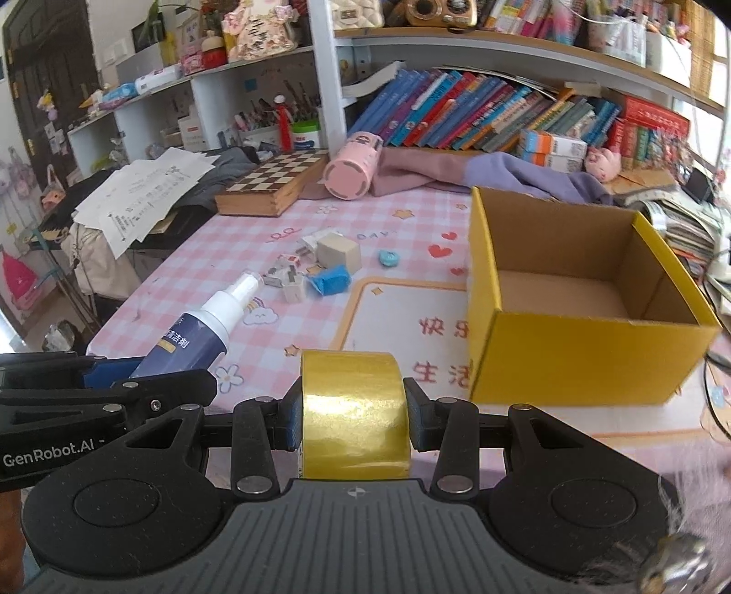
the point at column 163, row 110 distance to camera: 101 cm
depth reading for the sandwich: Can't see any sandwich
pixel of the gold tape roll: column 354, row 414
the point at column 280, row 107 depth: 69 cm
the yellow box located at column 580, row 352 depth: 22 cm
